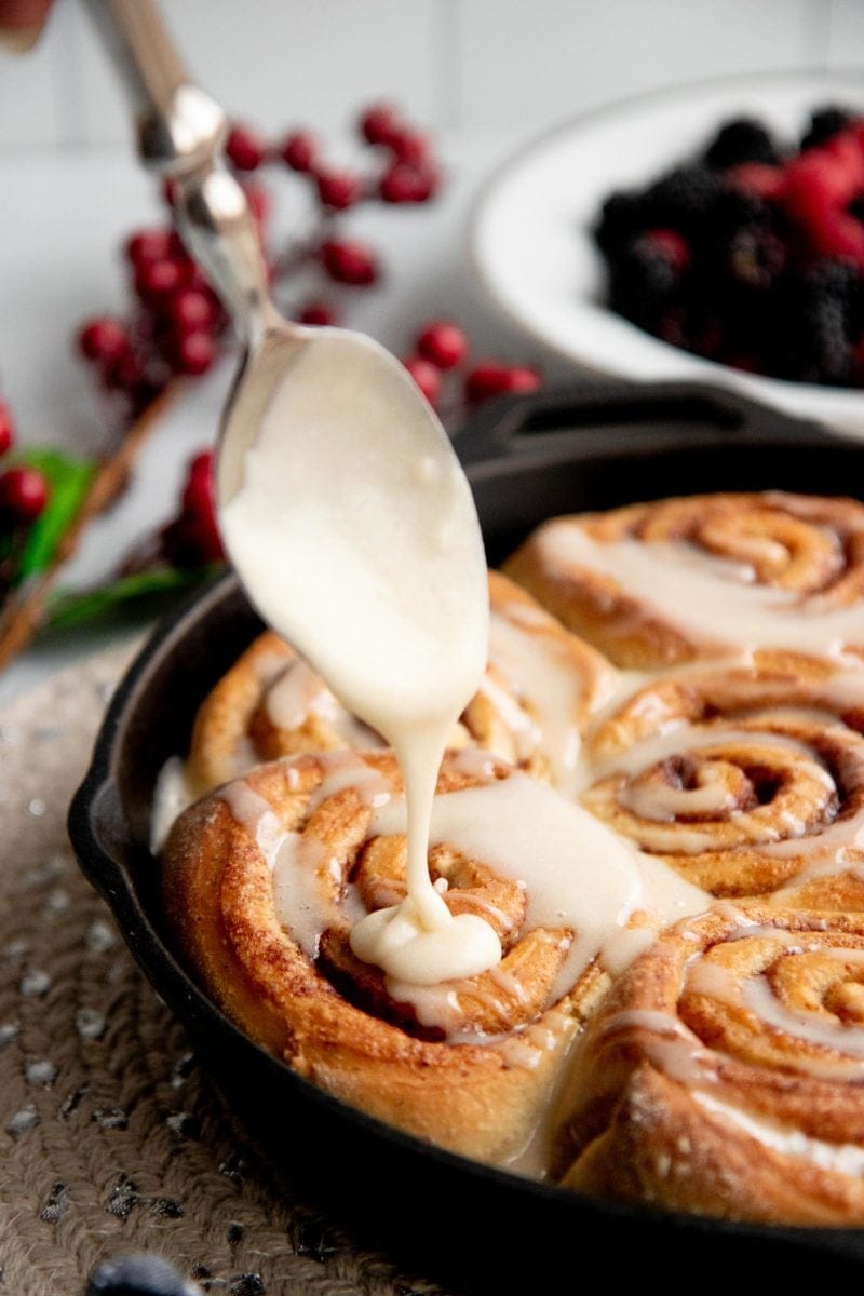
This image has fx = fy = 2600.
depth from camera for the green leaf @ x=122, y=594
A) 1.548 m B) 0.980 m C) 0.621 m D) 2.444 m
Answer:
C
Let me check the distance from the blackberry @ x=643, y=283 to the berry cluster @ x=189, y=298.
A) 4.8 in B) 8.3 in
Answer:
A
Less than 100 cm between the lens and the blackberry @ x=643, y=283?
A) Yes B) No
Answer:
A
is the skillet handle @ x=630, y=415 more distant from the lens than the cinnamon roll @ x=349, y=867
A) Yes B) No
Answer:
A
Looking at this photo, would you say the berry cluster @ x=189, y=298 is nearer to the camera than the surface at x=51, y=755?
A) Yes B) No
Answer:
B
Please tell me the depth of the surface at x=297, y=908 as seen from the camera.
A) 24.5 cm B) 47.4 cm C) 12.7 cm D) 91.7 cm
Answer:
B
